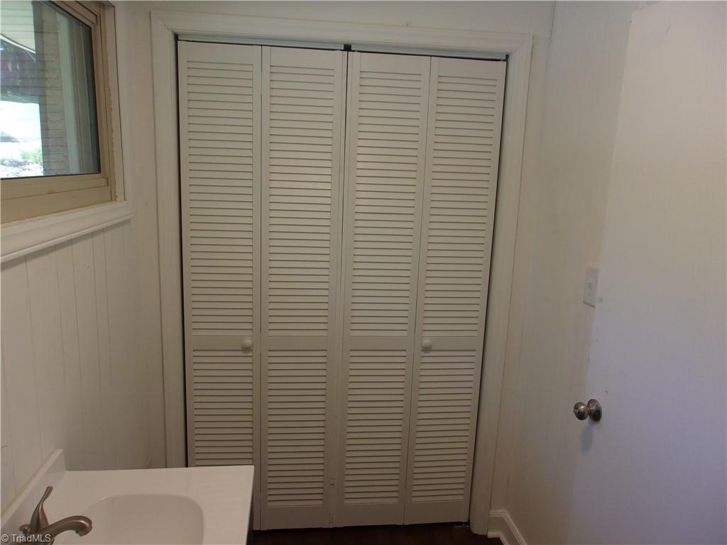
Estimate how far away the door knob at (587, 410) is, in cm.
169.2
